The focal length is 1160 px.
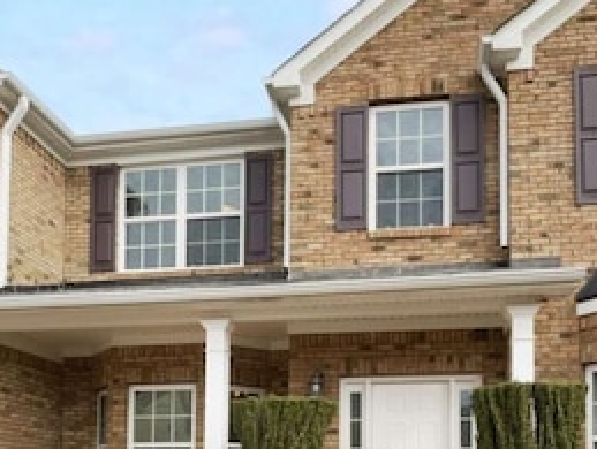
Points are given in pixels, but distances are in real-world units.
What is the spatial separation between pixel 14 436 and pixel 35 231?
2711 mm

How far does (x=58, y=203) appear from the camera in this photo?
1561 centimetres

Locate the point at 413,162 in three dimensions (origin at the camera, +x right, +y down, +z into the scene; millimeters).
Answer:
(1324, -719, 13566)

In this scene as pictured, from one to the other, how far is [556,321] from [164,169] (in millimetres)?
5911

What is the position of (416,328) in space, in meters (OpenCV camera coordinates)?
(1.28, 1.14, 12.81)

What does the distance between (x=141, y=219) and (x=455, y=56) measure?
479cm

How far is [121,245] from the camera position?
15.6 meters

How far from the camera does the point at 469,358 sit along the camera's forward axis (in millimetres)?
12924

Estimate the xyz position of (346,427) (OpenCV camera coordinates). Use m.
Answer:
(0.54, 2.29, 13.11)

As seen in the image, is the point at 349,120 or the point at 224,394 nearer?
the point at 224,394

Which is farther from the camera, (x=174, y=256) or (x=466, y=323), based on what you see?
(x=174, y=256)

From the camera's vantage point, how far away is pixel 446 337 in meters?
13.0

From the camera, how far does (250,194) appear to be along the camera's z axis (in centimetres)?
1520

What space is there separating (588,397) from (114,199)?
7003 millimetres

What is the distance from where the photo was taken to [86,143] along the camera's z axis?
51.2ft

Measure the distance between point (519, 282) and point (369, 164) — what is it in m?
3.31

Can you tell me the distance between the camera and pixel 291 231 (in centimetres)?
1351

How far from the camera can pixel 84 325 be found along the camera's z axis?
41.2 feet

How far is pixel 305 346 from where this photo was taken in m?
13.3

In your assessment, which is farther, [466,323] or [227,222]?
[227,222]

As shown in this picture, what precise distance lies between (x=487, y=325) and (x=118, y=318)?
13.0ft
